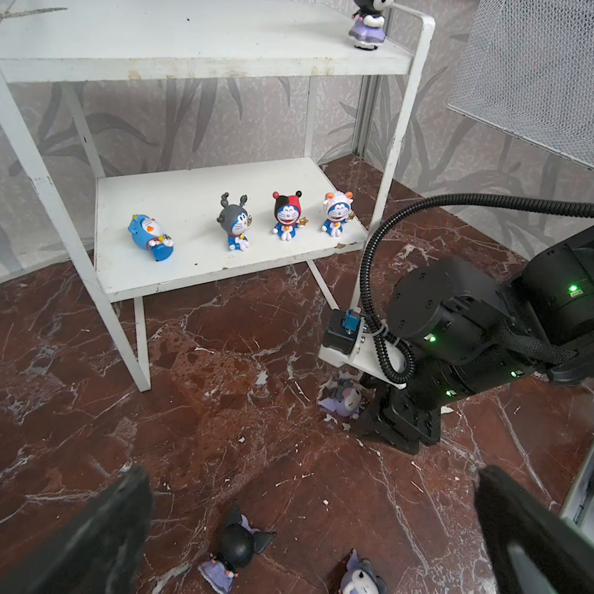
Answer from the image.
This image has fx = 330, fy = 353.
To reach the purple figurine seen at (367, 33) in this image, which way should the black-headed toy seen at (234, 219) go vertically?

up

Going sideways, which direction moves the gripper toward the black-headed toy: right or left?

left

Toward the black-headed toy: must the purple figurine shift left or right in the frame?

left

